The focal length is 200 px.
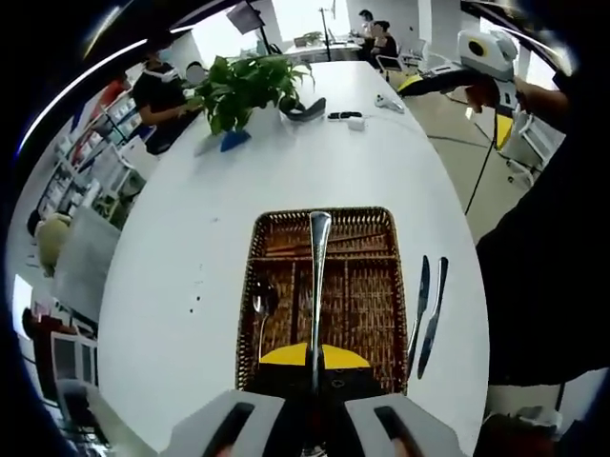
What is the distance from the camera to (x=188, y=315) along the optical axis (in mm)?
359

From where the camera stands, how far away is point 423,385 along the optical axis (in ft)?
0.799

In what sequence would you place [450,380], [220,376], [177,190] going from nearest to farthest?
1. [450,380]
2. [220,376]
3. [177,190]

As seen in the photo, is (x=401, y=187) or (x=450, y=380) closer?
(x=450, y=380)

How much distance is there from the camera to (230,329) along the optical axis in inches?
13.20

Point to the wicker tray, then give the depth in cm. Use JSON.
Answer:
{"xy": [328, 286], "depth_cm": 34.0}

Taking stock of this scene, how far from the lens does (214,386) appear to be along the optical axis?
0.286 metres

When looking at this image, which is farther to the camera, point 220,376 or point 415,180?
point 415,180

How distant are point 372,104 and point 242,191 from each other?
603 mm

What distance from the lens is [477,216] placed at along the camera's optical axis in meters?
1.147

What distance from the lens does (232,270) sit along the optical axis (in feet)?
1.281

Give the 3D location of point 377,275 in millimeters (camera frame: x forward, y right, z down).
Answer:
(336, 106, 50)

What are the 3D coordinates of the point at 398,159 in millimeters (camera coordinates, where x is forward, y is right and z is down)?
(464, 216, -231)

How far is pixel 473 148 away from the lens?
56.47 inches

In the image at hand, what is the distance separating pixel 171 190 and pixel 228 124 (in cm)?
33.4

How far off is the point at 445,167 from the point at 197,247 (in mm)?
1805

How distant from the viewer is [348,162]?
0.479m

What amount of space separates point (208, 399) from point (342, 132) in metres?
0.771
